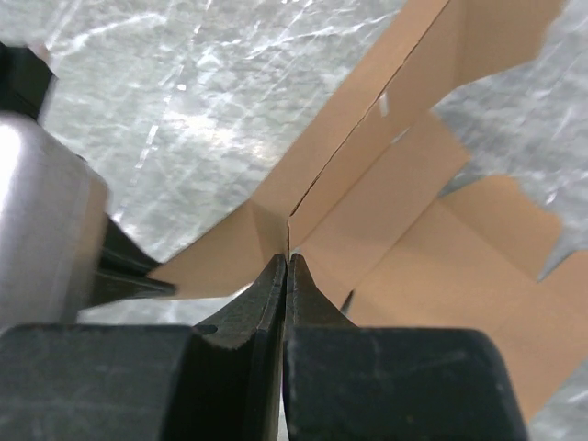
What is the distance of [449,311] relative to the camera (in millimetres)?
283

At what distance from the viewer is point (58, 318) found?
6.6cm

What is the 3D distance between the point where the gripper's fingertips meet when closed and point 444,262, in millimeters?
184

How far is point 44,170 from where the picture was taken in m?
0.061

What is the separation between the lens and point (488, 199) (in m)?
0.288

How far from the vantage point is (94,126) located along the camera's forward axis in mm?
345

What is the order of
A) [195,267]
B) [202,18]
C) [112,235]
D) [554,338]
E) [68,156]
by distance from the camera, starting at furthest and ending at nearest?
[202,18]
[554,338]
[195,267]
[112,235]
[68,156]

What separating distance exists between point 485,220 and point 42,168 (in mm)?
296

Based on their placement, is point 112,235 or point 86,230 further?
point 112,235

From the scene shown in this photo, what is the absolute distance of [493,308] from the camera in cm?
28.0

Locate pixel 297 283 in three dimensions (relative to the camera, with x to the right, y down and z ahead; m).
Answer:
(-0.001, 0.019, 0.108)

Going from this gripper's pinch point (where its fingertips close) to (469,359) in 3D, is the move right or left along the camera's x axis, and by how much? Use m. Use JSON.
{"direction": "right", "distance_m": 0.020}

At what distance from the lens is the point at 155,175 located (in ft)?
1.092

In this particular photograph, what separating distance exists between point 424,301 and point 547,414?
0.408ft

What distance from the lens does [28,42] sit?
0.361m

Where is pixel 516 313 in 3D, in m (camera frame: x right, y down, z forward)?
(0.167, 0.074, 0.278)

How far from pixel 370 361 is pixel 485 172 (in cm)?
29.9

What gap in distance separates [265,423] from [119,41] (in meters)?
0.384

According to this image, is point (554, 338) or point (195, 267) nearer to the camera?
point (195, 267)

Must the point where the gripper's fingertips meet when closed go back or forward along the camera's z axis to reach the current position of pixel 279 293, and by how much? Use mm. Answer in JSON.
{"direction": "back", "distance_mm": 49}

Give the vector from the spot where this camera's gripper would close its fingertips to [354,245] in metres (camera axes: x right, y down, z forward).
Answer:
(0.049, 0.004, 0.146)

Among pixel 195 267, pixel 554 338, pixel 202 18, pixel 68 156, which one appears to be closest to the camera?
pixel 68 156

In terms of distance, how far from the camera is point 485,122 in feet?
0.956

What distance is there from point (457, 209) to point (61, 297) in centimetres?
28.2

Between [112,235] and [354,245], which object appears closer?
[112,235]

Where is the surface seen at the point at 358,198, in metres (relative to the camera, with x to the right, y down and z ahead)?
(0.047, -0.016, 0.296)

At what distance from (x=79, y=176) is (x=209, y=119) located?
272mm
